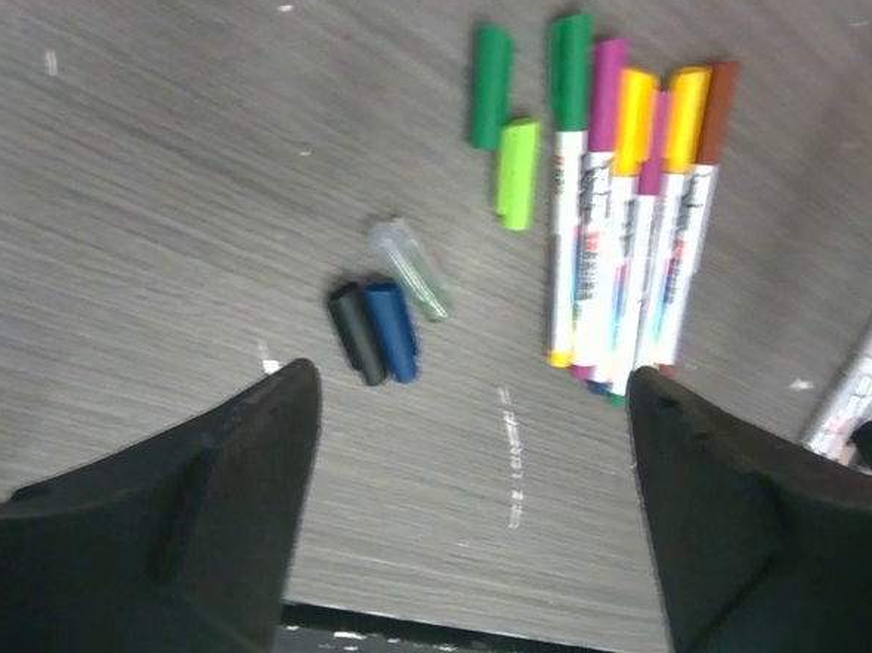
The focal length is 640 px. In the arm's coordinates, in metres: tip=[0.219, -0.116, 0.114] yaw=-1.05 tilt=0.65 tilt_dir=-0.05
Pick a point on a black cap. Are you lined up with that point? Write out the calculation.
Black cap: at (349, 312)
Where the gripper would land, going straight down: (369, 265)
Offset right in the picture ≈ -0.011 m
Offset up in the picture ≈ -0.015 m
Picture right, in the arm's axes = (cos(yaw), sin(yaw)) = (cos(-1.05), sin(-1.05)) = (0.498, -0.867)
Picture up, in the arm's axes = (-sin(yaw), cos(yaw)) = (0.867, 0.498)
Move = offset right × picture right + offset up × picture up = -0.011 × (0.498, -0.867) + (-0.015) × (0.867, 0.498) = (-0.018, 0.002) m
Target = tip + move = (0.219, -0.116) + (-0.018, 0.002) = (0.201, -0.114) m
Distance to move = √((-0.018)² + 0.002²) = 0.018 m
Lined up (within 0.02 m)? 0.018 < 0.02, so yes
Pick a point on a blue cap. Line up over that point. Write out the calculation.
Blue cap: at (387, 306)
Where the gripper would land, going straight down: (369, 265)
Offset right in the picture ≈ 0.004 m
Offset up in the picture ≈ -0.014 m
Picture right, in the arm's axes = (cos(yaw), sin(yaw)) = (cos(-1.05), sin(-1.05)) = (0.498, -0.867)
Picture up, in the arm's axes = (-sin(yaw), cos(yaw)) = (0.867, 0.498)
Move = offset right × picture right + offset up × picture up = 0.004 × (0.498, -0.867) + (-0.014) × (0.867, 0.498) = (-0.010, -0.010) m
Target = tip + move = (0.219, -0.116) + (-0.010, -0.010) = (0.209, -0.126) m
Distance to move = √((-0.010)² + (-0.010)²) = 0.014 m
Lined up before the move (within 0.02 m)? 0.014 < 0.02, so yes
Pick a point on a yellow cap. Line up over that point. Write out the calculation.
Yellow cap: at (692, 76)
Where the gripper would land, going straight down: (369, 265)
Offset right in the picture ≈ 0.127 m
Offset up in the picture ≈ 0.068 m
Picture right, in the arm's axes = (cos(yaw), sin(yaw)) = (cos(-1.05), sin(-1.05)) = (0.498, -0.867)
Picture up, in the arm's axes = (-sin(yaw), cos(yaw)) = (0.867, 0.498)
Move = offset right × picture right + offset up × picture up = 0.127 × (0.498, -0.867) + 0.068 × (0.867, 0.498) = (0.122, -0.076) m
Target = tip + move = (0.219, -0.116) + (0.122, -0.076) = (0.341, -0.192) m
Distance to move = √(0.122² + (-0.076)²) = 0.144 m
Lined up before the move (within 0.02 m)? 0.144 ≥ 0.02, so no
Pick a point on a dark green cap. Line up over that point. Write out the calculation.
Dark green cap: at (492, 46)
Where the gripper would land, going straight down: (369, 265)
Offset right in the picture ≈ 0.044 m
Offset up in the picture ≈ 0.076 m
Picture right, in the arm's axes = (cos(yaw), sin(yaw)) = (cos(-1.05), sin(-1.05)) = (0.498, -0.867)
Picture up, in the arm's axes = (-sin(yaw), cos(yaw)) = (0.867, 0.498)
Move = offset right × picture right + offset up × picture up = 0.044 × (0.498, -0.867) + 0.076 × (0.867, 0.498) = (0.088, 0.000) m
Target = tip + move = (0.219, -0.116) + (0.088, 0.000) = (0.307, -0.116) m
Distance to move = √(0.088² + 0.000²) = 0.088 m
Lined up before the move (within 0.02 m)? 0.088 ≥ 0.02, so no
